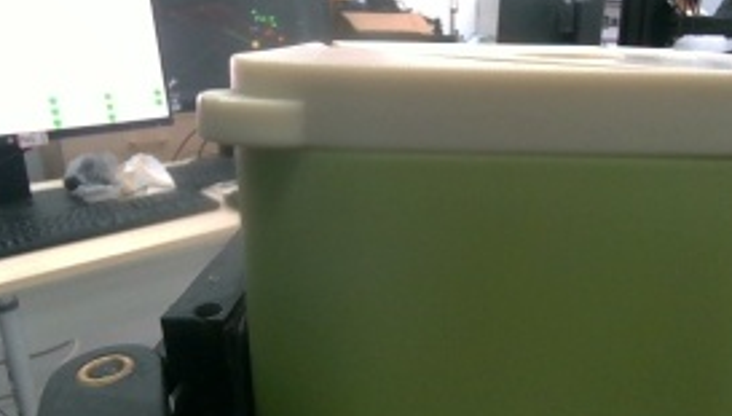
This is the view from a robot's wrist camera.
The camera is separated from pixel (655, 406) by 6.0 cm.
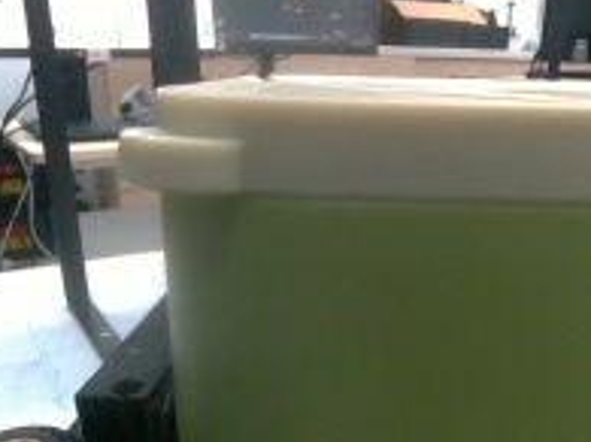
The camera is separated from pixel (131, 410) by 6.8 cm.
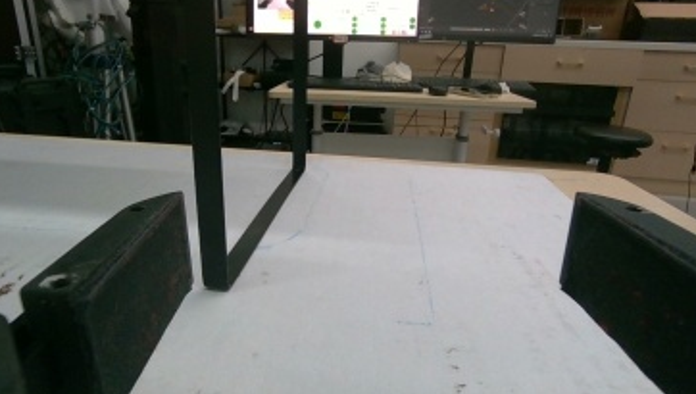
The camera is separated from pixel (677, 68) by 220.4 cm.
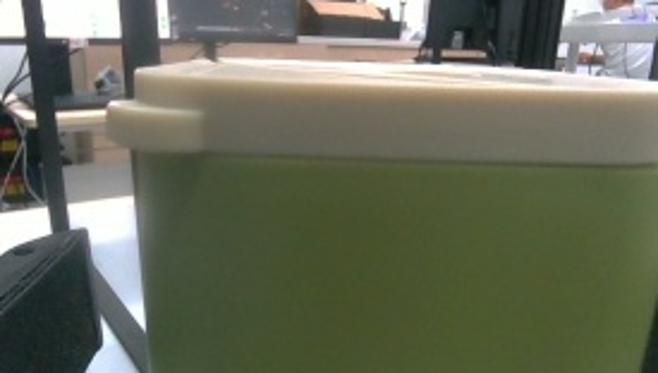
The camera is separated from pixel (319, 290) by 5.1 cm.
